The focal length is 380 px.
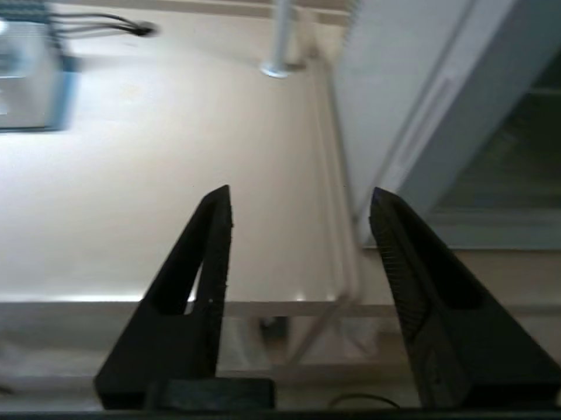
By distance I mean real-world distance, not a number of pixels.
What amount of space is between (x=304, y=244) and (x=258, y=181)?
12.9 cm

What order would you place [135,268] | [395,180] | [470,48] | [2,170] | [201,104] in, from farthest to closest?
1. [201,104]
2. [2,170]
3. [135,268]
4. [395,180]
5. [470,48]

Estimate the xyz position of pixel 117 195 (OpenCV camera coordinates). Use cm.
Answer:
(-24.3, -2.1, 56.2)

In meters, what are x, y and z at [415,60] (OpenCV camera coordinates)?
(0.136, -0.151, 0.390)

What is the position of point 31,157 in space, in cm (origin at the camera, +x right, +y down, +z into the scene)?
(-38.7, -8.2, 57.9)

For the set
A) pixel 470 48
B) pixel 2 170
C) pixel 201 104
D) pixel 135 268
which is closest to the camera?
pixel 470 48

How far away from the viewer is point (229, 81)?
73.3 cm

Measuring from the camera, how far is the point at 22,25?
0.593m

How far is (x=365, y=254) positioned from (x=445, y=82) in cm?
28.8

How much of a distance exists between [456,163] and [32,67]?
61.4 cm

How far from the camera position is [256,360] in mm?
928

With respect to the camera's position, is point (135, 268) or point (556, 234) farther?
point (556, 234)

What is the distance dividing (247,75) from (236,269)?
1.353 ft

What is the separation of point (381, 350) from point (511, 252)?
19.79 inches

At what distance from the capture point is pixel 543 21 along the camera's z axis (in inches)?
10.76

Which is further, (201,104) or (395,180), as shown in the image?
(201,104)

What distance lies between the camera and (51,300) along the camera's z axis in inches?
18.34

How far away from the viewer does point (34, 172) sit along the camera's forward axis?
564mm

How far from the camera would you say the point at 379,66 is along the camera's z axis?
49.0cm

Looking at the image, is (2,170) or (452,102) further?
(2,170)

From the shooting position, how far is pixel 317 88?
2.290 ft

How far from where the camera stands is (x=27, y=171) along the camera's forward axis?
563mm
